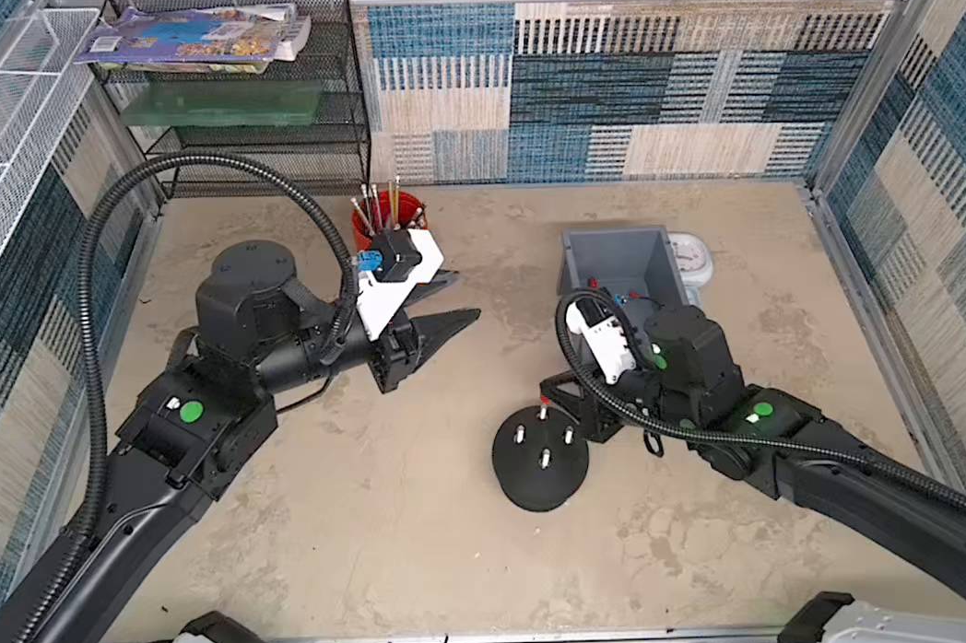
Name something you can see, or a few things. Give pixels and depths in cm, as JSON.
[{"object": "red pen cup", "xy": [386, 213], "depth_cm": 102.2}, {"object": "colourful book on shelf", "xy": [247, 39], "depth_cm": 83.1}, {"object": "black wire shelf rack", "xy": [282, 123], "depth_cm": 95.7}]
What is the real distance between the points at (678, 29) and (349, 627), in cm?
91.9
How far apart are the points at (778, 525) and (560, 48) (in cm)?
72.2
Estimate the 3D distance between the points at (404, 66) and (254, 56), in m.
0.322
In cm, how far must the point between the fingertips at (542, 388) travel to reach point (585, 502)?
19.3
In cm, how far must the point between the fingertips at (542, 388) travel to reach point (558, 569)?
22.8
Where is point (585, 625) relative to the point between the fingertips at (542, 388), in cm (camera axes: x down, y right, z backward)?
27.0, 4.9, 0.2
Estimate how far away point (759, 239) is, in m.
1.156
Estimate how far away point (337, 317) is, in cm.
55.4
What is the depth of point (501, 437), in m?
0.865
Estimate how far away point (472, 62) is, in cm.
108.4
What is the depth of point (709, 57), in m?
1.084
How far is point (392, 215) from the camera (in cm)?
102.3
